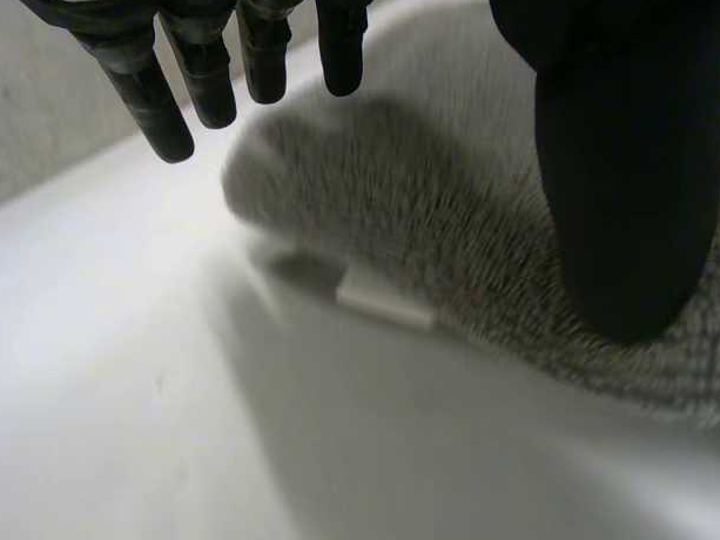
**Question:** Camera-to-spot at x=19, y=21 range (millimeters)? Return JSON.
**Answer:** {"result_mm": 506}

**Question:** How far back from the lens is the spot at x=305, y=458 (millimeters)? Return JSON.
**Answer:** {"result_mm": 263}

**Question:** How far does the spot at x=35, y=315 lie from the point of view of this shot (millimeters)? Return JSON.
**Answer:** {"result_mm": 401}

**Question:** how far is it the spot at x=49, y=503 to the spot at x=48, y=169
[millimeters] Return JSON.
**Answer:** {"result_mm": 446}

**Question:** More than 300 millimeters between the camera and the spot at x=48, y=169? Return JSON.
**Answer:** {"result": true}

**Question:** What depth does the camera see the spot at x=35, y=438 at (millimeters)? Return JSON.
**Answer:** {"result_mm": 313}

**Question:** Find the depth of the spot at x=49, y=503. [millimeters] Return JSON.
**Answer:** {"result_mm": 279}

